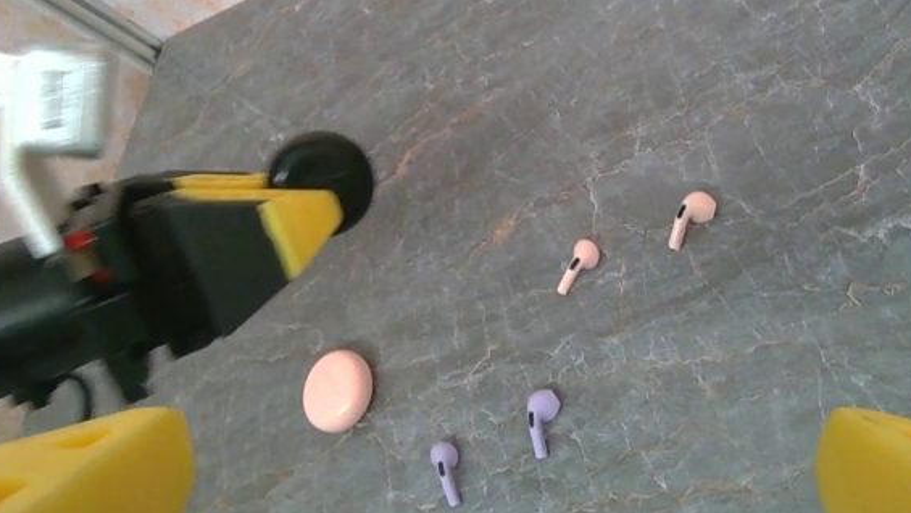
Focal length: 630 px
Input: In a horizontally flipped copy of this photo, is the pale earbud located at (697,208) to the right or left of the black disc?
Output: left
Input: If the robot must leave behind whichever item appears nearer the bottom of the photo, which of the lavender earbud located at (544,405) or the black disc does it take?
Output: the black disc
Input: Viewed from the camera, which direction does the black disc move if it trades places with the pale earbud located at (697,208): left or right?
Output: right
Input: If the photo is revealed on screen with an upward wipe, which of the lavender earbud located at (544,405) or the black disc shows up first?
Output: the lavender earbud
